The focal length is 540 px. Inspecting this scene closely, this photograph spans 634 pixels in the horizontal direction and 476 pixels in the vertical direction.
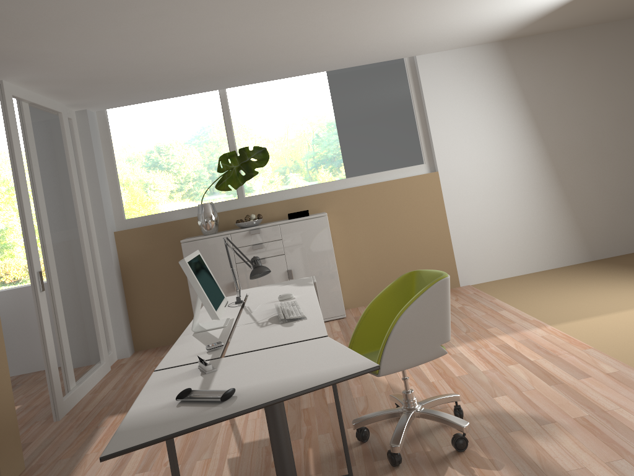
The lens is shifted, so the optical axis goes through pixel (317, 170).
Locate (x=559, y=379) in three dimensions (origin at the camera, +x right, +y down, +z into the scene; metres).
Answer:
(1.43, 1.23, 3.22)

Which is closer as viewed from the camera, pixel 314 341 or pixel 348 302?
pixel 314 341

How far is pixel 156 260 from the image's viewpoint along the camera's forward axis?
5.89m

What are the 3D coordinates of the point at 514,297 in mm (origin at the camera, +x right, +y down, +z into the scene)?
(1892, 1214, 5228)

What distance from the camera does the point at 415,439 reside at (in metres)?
2.82

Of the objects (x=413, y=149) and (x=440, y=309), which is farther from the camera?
(x=413, y=149)

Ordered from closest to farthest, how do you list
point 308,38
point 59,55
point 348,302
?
point 59,55 → point 308,38 → point 348,302

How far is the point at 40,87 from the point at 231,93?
206 cm

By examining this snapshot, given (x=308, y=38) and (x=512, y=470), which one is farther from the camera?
(x=308, y=38)

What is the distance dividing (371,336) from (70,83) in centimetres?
335

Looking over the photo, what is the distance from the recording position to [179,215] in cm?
602

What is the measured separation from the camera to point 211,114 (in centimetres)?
610

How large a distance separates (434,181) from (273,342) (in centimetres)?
390

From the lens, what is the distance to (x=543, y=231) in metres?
6.13

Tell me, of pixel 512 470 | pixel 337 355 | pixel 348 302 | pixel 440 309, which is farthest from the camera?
pixel 348 302

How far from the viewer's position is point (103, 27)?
349 cm

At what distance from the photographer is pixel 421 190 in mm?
6075

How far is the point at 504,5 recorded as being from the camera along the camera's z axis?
4739 mm

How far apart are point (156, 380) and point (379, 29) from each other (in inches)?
136

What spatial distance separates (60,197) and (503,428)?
404cm

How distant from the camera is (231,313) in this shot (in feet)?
11.2

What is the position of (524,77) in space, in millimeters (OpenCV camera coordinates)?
(2353, -1060, 6191)

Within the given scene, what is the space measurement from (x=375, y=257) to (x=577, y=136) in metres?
2.68
